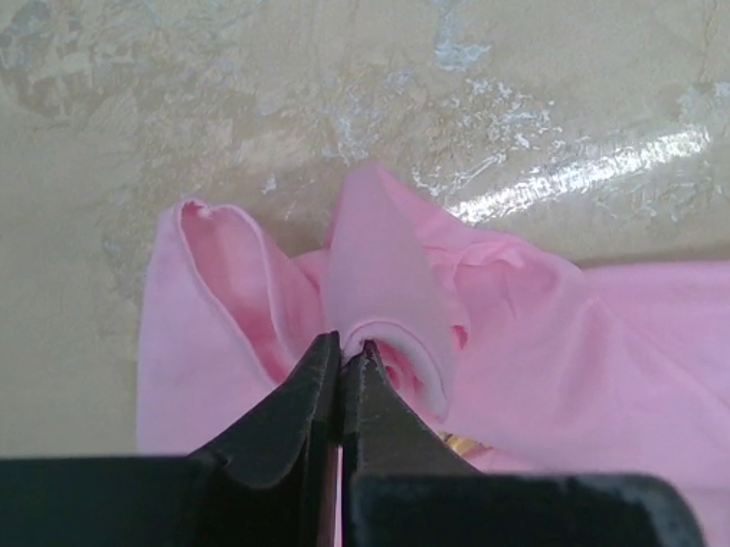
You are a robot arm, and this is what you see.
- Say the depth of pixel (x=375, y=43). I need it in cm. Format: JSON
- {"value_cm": 33.0}
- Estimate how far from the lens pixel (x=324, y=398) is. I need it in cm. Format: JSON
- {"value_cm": 10.0}
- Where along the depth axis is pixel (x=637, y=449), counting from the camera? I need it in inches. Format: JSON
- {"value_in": 11.2}
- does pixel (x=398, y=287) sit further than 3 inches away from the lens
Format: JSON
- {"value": true}
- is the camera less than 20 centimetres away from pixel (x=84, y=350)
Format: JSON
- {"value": false}
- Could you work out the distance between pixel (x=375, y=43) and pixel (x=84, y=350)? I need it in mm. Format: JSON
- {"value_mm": 254}
